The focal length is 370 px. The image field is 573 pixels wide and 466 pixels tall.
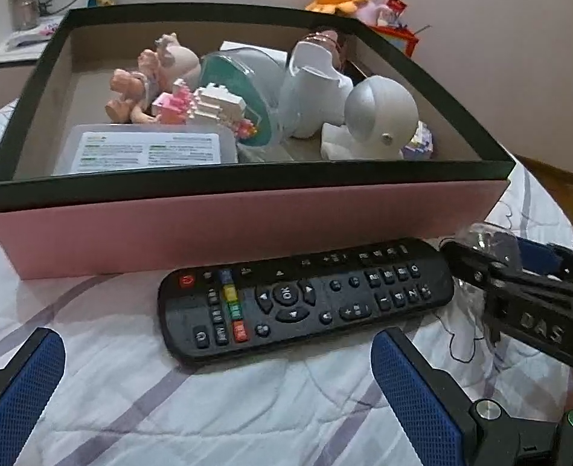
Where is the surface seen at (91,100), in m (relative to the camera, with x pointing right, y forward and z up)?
(-0.142, 0.238, 0.100)

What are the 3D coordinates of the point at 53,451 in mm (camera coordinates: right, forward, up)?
(-81, 100, -83)

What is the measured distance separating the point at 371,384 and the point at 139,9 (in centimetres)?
32.1

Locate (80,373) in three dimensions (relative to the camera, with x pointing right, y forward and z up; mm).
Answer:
(-79, 123, -57)

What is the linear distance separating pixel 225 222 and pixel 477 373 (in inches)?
5.87

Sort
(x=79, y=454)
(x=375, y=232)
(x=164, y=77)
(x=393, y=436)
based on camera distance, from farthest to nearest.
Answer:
(x=164, y=77)
(x=375, y=232)
(x=393, y=436)
(x=79, y=454)

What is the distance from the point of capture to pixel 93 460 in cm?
10.3

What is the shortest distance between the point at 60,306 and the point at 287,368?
102mm

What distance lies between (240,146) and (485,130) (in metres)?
0.163

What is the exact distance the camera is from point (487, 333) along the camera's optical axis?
0.185 m

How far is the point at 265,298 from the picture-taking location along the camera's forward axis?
0.157 meters

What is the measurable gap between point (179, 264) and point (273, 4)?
129.6 cm

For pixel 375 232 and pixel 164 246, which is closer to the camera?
pixel 164 246

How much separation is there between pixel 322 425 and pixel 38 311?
0.130 meters

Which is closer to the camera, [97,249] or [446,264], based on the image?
[97,249]

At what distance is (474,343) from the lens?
17.9 cm

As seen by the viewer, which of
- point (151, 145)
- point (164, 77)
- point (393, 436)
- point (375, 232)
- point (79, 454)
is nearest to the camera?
point (79, 454)

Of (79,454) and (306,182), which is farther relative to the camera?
(306,182)

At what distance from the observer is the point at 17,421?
64 millimetres

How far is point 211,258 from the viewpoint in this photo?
0.168 m

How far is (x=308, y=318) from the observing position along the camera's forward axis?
0.157 m

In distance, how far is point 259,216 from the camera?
0.506 ft

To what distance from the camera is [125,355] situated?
0.134 m
